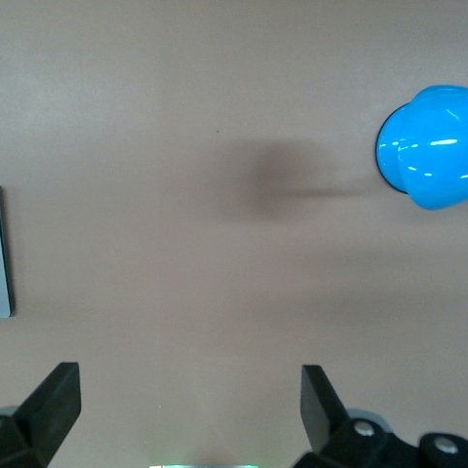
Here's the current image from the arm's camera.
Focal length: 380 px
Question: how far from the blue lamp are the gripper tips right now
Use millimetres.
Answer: The gap is 299 millimetres.

